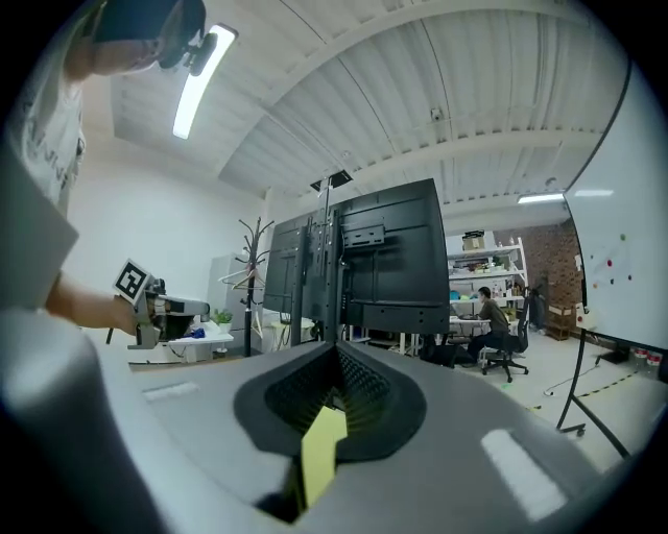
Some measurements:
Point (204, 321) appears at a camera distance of 114.2 cm.
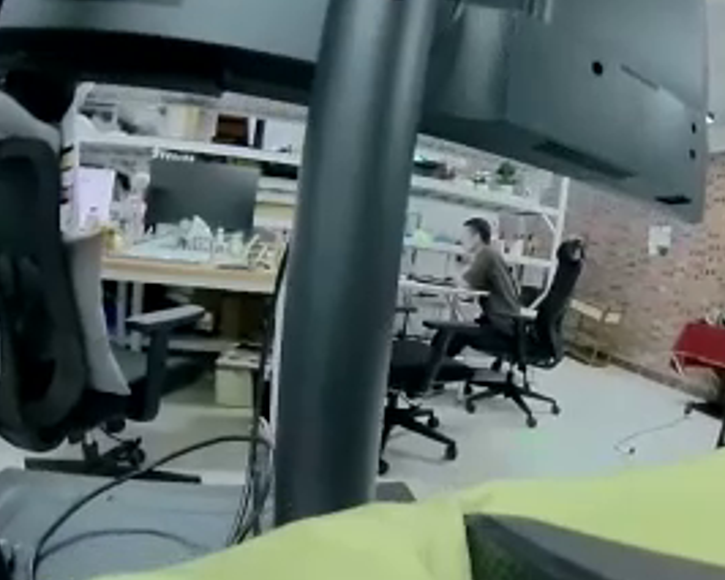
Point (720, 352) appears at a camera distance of 239.8 cm.
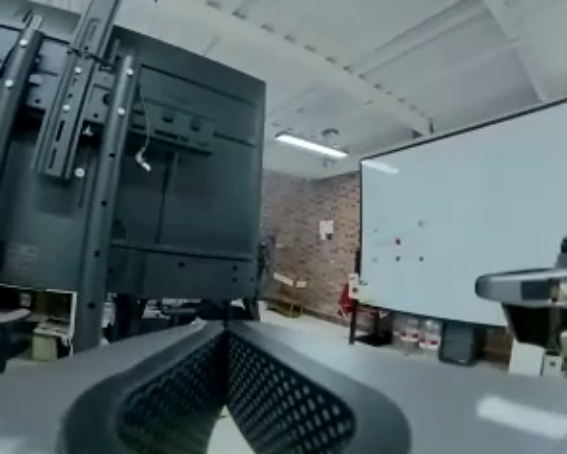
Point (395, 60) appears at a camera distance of 245.4 cm.
